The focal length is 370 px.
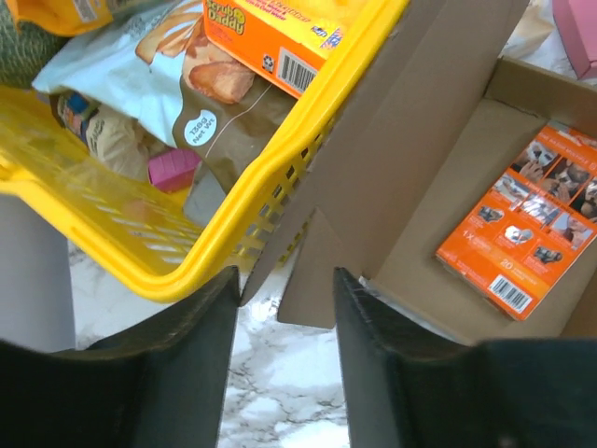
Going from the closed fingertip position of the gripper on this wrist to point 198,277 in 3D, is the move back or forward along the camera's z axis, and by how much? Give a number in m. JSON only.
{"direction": "forward", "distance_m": 0.020}

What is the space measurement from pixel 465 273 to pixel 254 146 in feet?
0.784

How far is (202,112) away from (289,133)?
0.103 metres

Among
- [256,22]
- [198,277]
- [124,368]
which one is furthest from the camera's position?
[256,22]

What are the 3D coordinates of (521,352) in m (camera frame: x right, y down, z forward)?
(0.020, 0.011, 0.033)

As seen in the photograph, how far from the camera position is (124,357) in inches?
2.24

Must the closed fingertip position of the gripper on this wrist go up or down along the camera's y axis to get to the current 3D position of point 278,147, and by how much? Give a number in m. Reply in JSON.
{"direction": "up", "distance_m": 0.058}

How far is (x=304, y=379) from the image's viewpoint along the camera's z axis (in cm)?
38.1

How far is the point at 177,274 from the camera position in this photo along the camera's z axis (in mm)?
169

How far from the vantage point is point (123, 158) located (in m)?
0.405

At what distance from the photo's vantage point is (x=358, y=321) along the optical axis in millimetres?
89

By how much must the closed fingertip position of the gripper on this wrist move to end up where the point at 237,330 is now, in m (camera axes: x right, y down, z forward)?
(-0.064, 0.095, 0.257)

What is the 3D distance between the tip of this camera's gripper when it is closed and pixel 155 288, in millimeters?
67

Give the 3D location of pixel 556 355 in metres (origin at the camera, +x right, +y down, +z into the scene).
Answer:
(0.023, 0.011, 0.032)

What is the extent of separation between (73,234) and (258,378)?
0.874ft

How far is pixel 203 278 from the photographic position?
0.172 meters

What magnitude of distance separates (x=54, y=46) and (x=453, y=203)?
1.407 feet

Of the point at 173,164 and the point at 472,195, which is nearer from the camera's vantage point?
the point at 472,195

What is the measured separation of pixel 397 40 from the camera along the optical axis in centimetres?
17.5

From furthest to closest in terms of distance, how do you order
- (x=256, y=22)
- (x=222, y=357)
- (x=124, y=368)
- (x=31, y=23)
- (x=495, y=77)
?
(x=495, y=77), (x=31, y=23), (x=256, y=22), (x=222, y=357), (x=124, y=368)

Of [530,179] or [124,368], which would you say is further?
[530,179]

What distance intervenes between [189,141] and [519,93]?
344 mm

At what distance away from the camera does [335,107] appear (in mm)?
181

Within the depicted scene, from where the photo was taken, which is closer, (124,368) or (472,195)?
(124,368)

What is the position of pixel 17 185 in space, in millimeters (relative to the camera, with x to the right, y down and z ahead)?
(-158, -24, 201)

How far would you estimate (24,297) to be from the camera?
0.430m

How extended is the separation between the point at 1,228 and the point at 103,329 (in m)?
0.168
